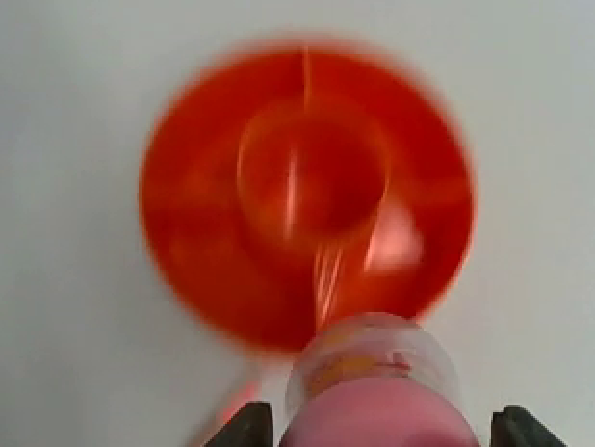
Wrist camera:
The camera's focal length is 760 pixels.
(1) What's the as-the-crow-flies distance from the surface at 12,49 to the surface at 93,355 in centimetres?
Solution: 18.0
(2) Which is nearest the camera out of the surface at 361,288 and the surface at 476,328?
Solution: surface at 361,288
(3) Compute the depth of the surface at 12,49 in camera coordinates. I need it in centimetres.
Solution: 45.7
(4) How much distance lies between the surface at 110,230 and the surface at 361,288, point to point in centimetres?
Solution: 15.5
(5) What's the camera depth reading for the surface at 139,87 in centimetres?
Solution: 45.3
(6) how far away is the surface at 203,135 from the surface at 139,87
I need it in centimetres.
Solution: 9.8
